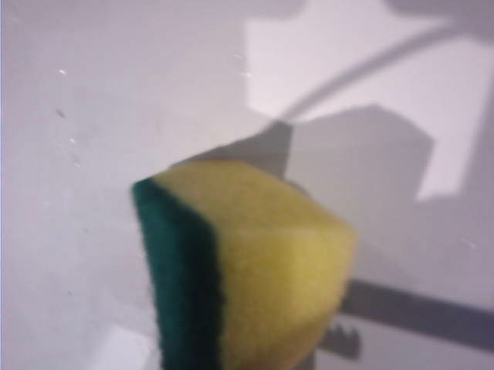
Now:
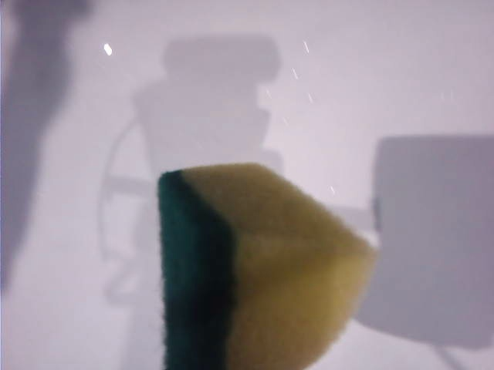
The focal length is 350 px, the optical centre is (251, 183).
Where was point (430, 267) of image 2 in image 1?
[432, 220]
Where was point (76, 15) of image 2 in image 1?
out of view
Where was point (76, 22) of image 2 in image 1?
out of view
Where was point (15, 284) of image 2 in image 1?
out of view
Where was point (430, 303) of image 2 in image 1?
[435, 290]
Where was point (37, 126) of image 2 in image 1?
out of view
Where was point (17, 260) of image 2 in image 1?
out of view
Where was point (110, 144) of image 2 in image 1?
out of view
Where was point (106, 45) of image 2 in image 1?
out of view
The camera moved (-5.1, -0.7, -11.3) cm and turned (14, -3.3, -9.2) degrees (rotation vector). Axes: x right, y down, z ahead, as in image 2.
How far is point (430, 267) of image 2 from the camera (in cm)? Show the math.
In image 1: (432, 220)
Lens distortion: small
Corrected for the turn = (432, 220) rotated by (-14, 3.3, 9.2) degrees = (456, 347)
Disparity in y = 347 - 267 = 80 px
Pixels from centre = 347 - 183 = 164 px
Depth = (focal length · move down - pixels from centre · move ahead) / disparity = (350 · (-0.7) - 164 · (-11.3)) / 80 = (-245 - (-1853.2)) / 80 = 1608.2 / 80 = 20.1 cm
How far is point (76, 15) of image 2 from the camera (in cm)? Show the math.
In image 1: out of view, so can't triangulate
Depth by eye ≈ 33.2 cm
